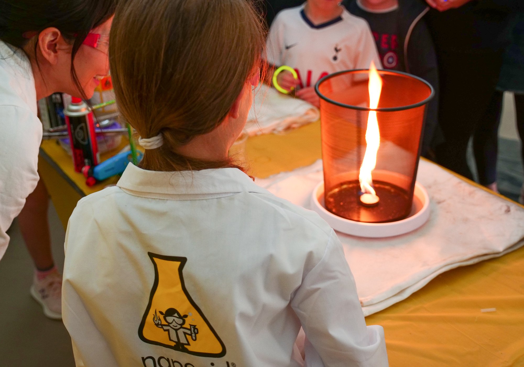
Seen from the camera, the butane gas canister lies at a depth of 1.76m.
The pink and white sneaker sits 2.18m from the camera.
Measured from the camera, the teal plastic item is 1.74m away.
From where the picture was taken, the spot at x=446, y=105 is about 2.38m away.
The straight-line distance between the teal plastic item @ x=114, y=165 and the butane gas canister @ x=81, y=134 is 0.12m.
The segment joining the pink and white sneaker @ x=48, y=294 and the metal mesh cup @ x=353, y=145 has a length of 1.16m.
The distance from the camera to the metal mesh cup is 1.55m.
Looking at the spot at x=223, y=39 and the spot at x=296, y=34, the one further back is the spot at x=296, y=34.
